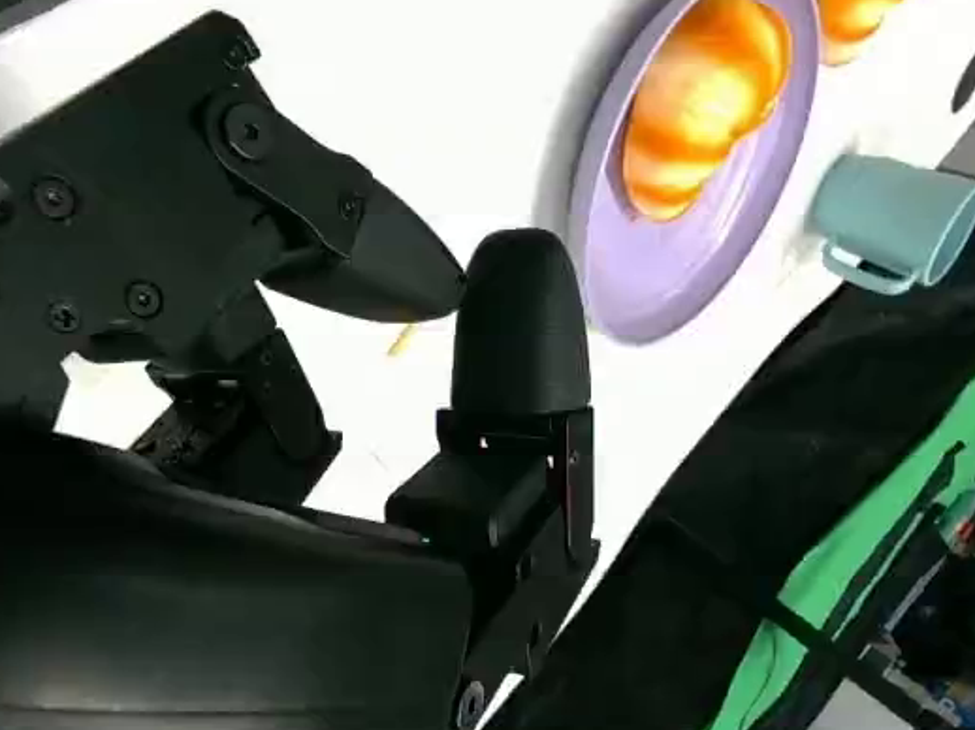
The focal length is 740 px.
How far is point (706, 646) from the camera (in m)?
0.760
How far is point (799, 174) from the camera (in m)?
0.498
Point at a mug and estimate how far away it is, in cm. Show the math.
Position in the image: (896, 221)
Edges: (812, 208), (965, 246)
Apparent size = sqrt((965 - 812)^2 + (246 - 208)^2) = 158 px
Physical size: about 11.3 cm
Distance = focal length * physical size / apparent size = 740 * 11.3 / 158 = 52.9 cm
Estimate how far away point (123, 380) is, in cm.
23.3
